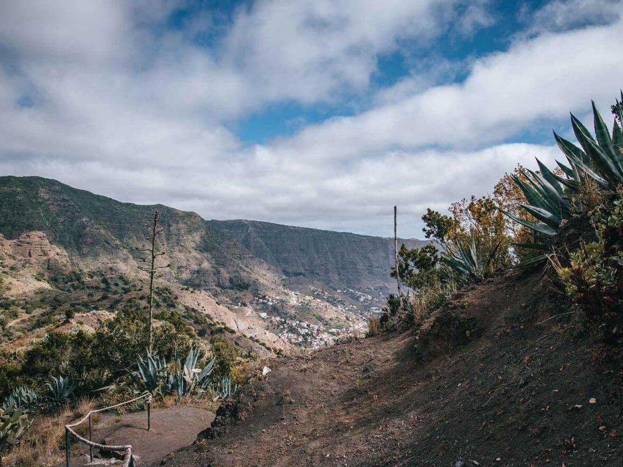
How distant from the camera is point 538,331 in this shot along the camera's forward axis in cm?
497

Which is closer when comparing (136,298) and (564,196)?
(564,196)

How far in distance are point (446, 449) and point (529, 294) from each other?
3207 mm

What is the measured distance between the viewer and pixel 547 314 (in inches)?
200

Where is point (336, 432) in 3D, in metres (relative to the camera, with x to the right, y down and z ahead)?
(0.40, 3.14, 5.89)

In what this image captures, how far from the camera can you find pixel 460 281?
29.3ft

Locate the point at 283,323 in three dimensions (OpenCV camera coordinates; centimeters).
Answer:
(-566, 1869, 7818)

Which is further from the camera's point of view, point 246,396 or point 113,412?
point 113,412

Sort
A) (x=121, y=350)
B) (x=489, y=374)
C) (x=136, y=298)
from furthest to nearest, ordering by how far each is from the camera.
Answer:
(x=136, y=298) > (x=121, y=350) > (x=489, y=374)

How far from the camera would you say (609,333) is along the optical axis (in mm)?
3421

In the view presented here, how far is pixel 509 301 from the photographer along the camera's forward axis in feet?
20.6

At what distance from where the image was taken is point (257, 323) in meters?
72.0

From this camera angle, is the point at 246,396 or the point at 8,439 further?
the point at 8,439

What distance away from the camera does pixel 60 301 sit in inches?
1811

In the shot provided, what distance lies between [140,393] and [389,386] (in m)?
9.10

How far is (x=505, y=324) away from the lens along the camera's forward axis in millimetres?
5759

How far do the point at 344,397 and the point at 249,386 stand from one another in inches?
83.8

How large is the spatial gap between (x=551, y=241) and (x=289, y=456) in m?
5.43

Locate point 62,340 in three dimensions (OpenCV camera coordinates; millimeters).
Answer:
(-9883, 4263, 15228)

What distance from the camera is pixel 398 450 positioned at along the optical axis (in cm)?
444

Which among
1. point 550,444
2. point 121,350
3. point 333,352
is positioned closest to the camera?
point 550,444

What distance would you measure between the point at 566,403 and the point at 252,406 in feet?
18.9

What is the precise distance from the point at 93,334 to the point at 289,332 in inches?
2242
